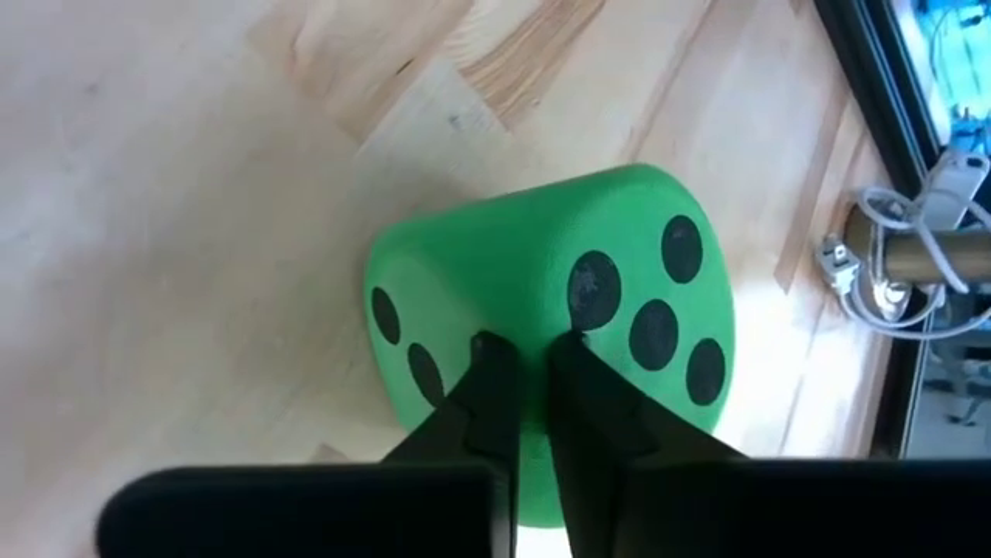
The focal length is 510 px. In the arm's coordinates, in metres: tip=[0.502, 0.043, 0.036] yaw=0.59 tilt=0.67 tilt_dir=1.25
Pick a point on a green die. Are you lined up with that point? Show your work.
Green die: at (582, 254)
Going straight down, the gripper lands at: (444, 343)
Error right in the image ≈ 0.000 m
Error up in the image ≈ 0.023 m
Image right, in the arm's axes = (cos(yaw), sin(yaw)) = (cos(0.59), sin(0.59)) = (0.831, 0.556)
Image up, in the arm's axes = (-sin(yaw), cos(yaw)) = (-0.556, 0.831)
Move = error right × image right + error up × image up = 0.000 × (0.831, 0.556) + 0.023 × (-0.556, 0.831) = (-0.013, 0.019) m
New position = tip + move = (0.502, 0.043) + (-0.013, 0.019) = (0.489, 0.062) m
Distance to move = √((-0.013)² + 0.019²) = 0.023 m
Lined up (within 0.02 m)? 0.023 ≥ 0.02, so no
